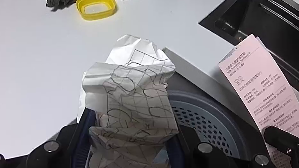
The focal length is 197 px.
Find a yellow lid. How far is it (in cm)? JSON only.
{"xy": [97, 6], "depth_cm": 37.7}
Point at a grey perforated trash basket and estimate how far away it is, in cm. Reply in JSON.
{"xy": [211, 128], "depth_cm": 32.2}
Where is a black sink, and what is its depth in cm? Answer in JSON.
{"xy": [288, 38], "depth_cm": 50.1}
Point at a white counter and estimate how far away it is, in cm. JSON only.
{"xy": [0, 54], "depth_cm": 28.7}
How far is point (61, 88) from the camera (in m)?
0.249
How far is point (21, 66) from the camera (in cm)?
27.1
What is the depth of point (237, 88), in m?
0.186
